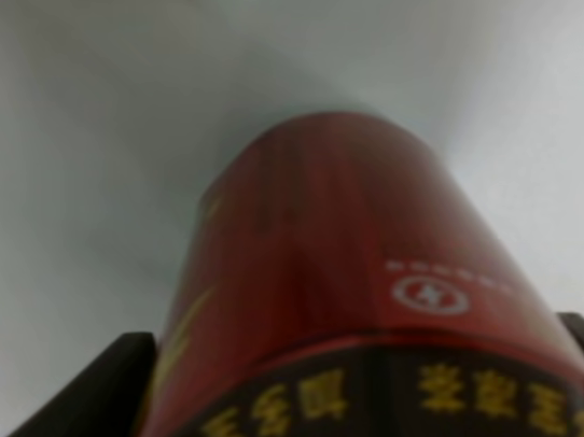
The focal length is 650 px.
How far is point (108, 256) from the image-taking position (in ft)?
0.54

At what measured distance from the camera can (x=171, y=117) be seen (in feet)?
0.49

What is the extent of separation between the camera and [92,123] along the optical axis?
15.0cm

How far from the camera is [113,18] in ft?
0.46

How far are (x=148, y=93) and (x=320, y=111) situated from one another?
0.04m

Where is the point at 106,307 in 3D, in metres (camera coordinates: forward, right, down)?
(0.169, -0.048, 0.023)

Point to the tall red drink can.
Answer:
(345, 276)

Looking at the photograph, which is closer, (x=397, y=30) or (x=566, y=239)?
(x=397, y=30)

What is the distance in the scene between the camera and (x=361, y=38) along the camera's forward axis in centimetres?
14.4

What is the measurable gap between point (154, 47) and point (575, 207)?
0.351 ft

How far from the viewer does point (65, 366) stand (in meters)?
0.18

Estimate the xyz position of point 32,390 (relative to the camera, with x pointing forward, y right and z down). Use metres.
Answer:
(0.179, -0.071, 0.047)

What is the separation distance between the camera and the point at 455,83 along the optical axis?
0.15 meters

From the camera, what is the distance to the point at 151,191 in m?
0.16

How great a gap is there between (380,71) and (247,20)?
3.2 cm

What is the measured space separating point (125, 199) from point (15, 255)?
3.2 cm
